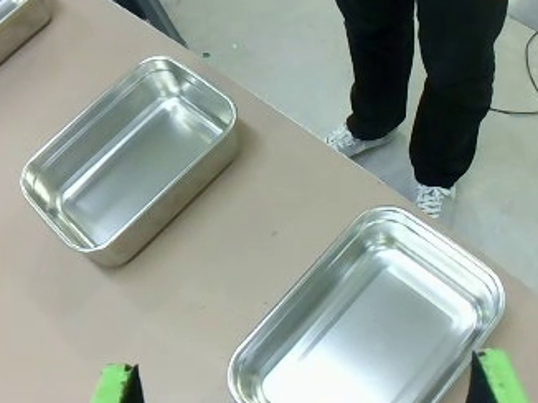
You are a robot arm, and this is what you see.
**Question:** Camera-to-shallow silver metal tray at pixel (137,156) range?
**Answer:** Its depth is about 56.1 centimetres.

